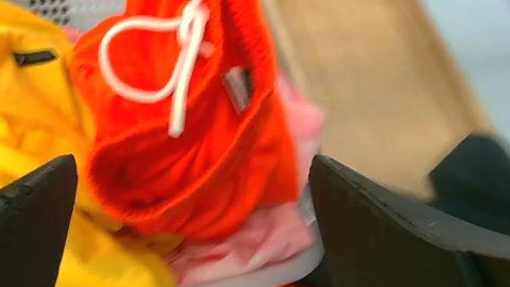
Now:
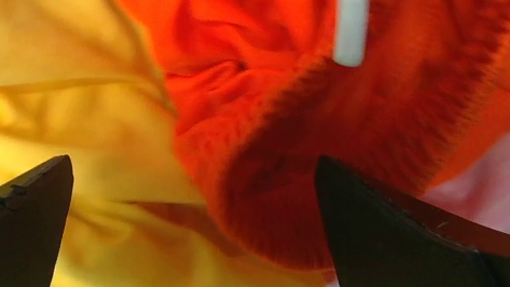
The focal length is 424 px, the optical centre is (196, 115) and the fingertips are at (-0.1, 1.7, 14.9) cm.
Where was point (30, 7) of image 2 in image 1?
[28, 81]
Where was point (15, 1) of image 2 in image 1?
[21, 76]
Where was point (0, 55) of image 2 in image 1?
[14, 97]
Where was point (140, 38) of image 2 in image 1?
[82, 116]
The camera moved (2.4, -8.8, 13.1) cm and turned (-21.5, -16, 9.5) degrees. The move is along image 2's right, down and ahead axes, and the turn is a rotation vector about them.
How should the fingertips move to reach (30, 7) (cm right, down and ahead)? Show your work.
Same point in image 1: (28, 81)
Lens distortion: small
With the camera's turn undone = (28, 81) rotated by (21.5, 16, -9.5) degrees = (129, -63)
Disparity in x = 129 - 30 = 99 px
Pixels from centre = 129 - 196 = -67 px
Depth = (focal length × move right - pixels from centre × move ahead) / disparity = (424 × 2.4 - (-67) × 13.1) / 99 = (1017.6 - (-877.7)) / 99 = 1895.3 / 99 = 19.1 cm
Right of the camera = (x - centre x) × depth / focal length = (30 - 196) × 19.1 / 424 = -7.5 cm
Down from the camera = (y - centre y) × depth / focal length = (7 - 115) × 19.1 / 424 = -4.9 cm
Offset = (right, down, depth) - fingertips = (-7.5, -4.9, 19.1) - (-0.1, 1.7, 14.9) = (-7.4, -6.6, 4.2) cm
Is that point where the fingertips would close? no
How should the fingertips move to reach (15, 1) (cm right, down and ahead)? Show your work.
Same point in image 1: (21, 76)
Lens distortion: small
With the camera's turn undone = (21, 76) rotated by (21.5, 16, -9.5) degrees = (121, -67)
Disparity in x = 121 - 15 = 106 px
Pixels from centre = 121 - 196 = -75 px
Depth = (focal length × move right - pixels from centre × move ahead) / disparity = (424 × 2.4 - (-75) × 13.1) / 106 = (1017.6 - (-982.5)) / 106 = 2000.1 / 106 = 18.9 cm
Right of the camera = (x - centre x) × depth / focal length = (15 - 196) × 18.9 / 424 = -8.1 cm
Down from the camera = (y - centre y) × depth / focal length = (1 - 115) × 18.9 / 424 = -5.1 cm
Offset = (right, down, depth) - fingertips = (-8.1, -5.1, 18.9) - (-0.1, 1.7, 14.9) = (-8.0, -6.8, 4.0) cm
Is that point where the fingertips would close? no
